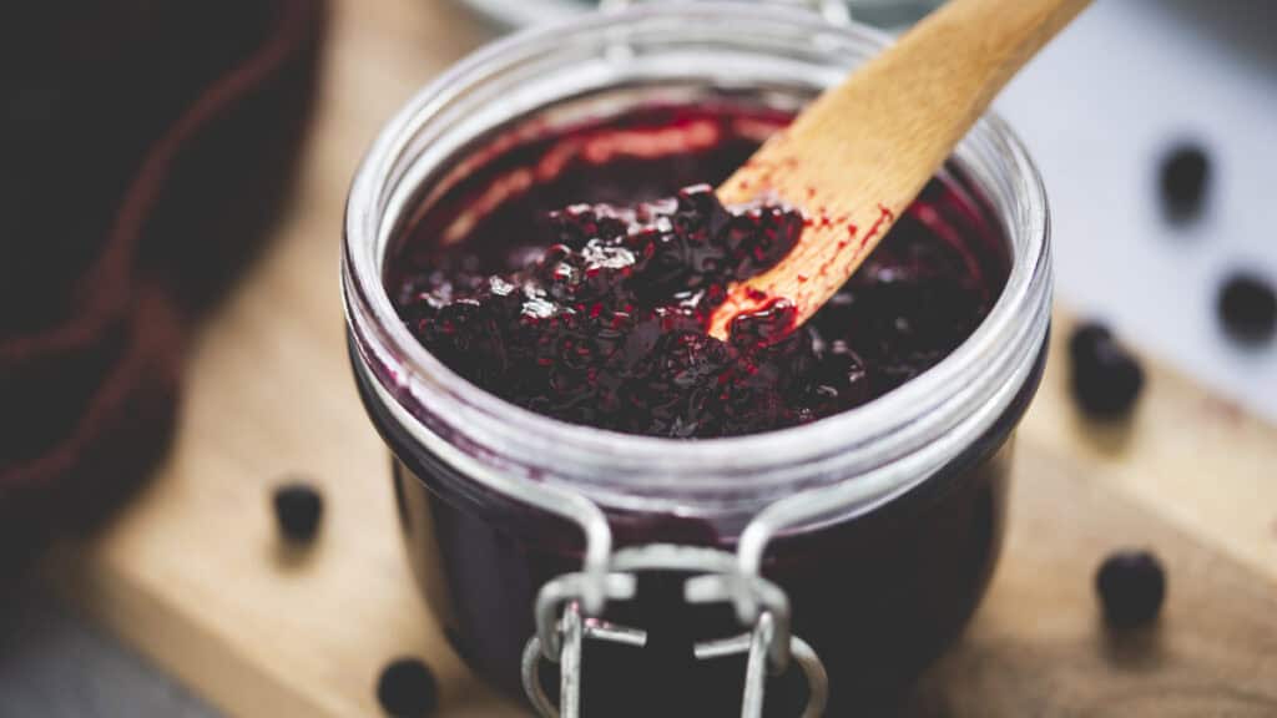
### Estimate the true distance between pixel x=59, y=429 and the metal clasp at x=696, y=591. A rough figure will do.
around 5 inches

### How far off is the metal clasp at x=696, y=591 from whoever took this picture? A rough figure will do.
around 10 inches

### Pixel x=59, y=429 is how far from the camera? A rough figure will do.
around 14 inches

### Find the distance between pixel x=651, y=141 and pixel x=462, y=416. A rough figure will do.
around 3 inches

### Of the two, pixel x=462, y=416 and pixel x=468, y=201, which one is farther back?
pixel x=468, y=201

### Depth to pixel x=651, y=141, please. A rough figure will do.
around 14 inches

